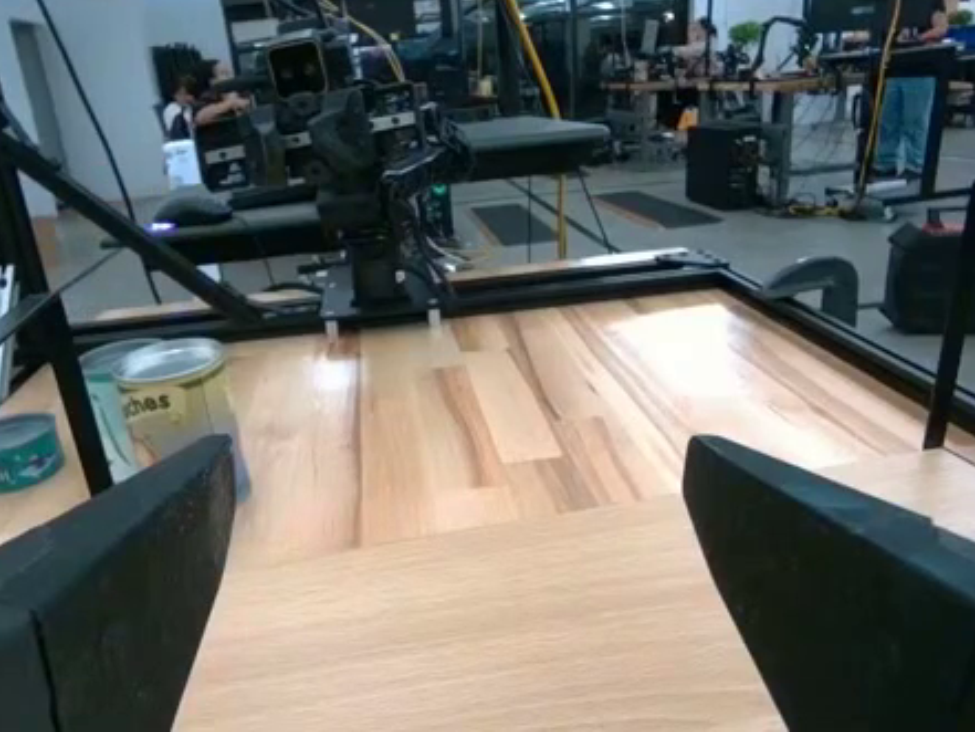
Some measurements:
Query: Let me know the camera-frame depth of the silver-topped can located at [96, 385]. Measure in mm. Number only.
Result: 471
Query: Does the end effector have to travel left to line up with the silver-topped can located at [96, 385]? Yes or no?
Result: yes
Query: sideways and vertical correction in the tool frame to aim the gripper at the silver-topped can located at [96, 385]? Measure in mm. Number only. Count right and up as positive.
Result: -214, -138
